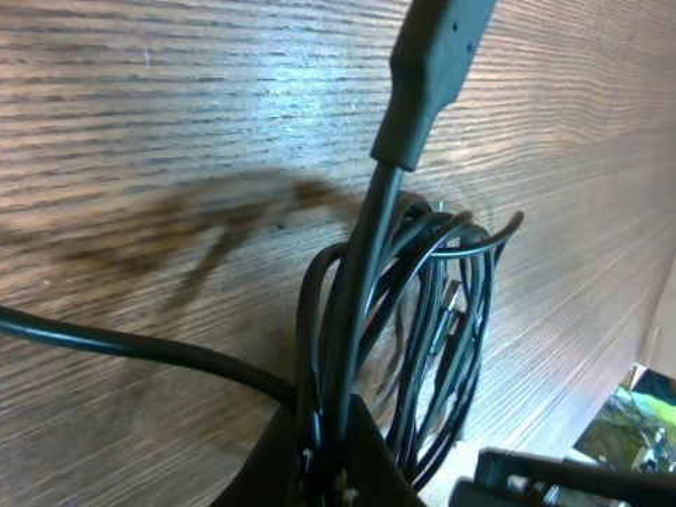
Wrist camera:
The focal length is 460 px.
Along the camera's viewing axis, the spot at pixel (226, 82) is 0.10 m out.
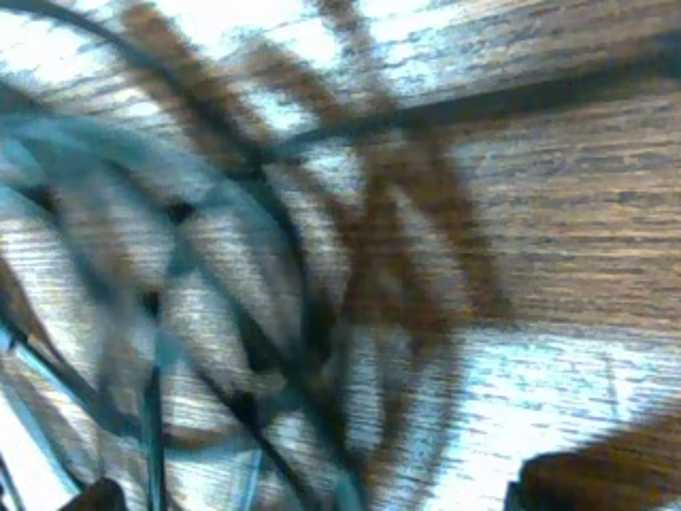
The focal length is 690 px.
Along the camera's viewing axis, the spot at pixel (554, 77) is 0.08 m out.
